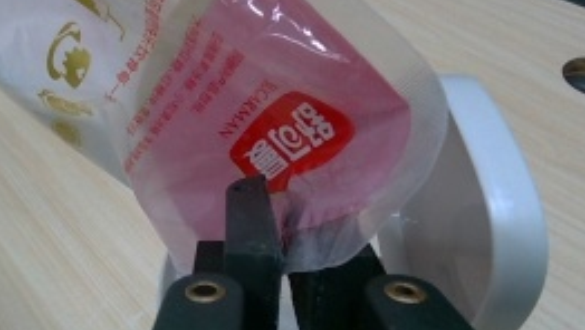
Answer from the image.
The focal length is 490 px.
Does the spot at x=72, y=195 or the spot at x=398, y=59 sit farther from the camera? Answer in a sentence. The spot at x=72, y=195, it's more distant.
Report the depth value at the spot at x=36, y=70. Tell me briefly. Roughly 11.6 cm.
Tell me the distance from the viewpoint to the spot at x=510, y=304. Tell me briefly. 10.9 cm from the camera.
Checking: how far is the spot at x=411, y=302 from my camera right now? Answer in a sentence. I'd say 7.1 cm.
